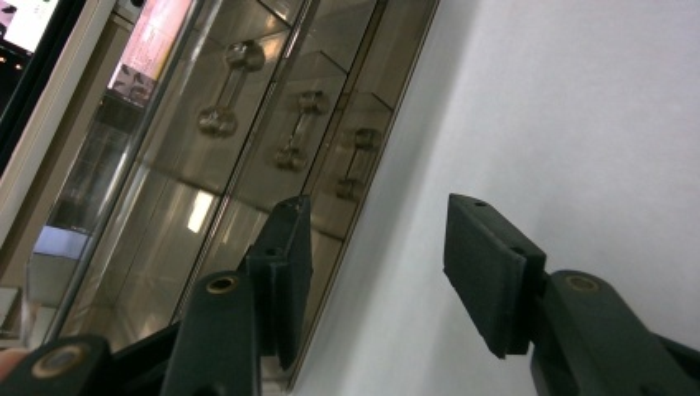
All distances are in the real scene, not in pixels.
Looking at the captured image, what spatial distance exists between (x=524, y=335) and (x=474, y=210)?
3.0 cm

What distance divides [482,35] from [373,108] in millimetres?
63

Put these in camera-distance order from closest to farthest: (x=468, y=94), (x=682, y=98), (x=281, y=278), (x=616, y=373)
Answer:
1. (x=616, y=373)
2. (x=281, y=278)
3. (x=682, y=98)
4. (x=468, y=94)

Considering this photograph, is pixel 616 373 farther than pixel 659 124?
No

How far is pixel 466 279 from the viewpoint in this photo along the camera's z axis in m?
0.089

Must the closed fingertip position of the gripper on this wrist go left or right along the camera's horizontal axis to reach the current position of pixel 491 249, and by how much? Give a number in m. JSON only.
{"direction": "right", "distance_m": 0.021}

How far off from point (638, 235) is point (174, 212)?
5.92 inches

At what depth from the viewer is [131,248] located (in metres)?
0.117

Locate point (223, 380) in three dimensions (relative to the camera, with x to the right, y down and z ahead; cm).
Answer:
(-1.7, 2.4, 4.7)

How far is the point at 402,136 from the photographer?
18.7cm

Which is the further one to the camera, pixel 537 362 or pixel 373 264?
pixel 373 264

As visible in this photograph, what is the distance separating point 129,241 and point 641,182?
166mm

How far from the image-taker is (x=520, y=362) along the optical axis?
0.371 feet

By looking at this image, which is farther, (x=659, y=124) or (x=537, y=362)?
(x=659, y=124)

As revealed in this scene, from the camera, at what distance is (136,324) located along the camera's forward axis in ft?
0.358

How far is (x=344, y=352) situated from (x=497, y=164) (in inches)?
4.29

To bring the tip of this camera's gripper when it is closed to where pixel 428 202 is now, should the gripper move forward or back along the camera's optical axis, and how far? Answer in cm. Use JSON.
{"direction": "forward", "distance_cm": 5.0}

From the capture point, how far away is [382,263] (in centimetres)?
17.0

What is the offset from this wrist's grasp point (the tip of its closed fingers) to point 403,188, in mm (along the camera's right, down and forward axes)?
(17, -12, 62)

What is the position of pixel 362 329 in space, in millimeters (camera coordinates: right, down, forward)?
(6, 60, 165)

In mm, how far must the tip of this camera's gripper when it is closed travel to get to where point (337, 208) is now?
64

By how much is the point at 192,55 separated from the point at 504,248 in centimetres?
11.1

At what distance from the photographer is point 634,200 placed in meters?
0.113

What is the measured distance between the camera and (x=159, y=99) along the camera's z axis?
113 millimetres

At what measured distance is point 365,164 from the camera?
18.1 centimetres

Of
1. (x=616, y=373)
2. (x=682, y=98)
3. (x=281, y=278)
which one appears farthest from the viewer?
(x=682, y=98)

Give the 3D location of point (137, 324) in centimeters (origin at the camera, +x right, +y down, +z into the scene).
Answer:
(-6.5, 3.9, 10.9)
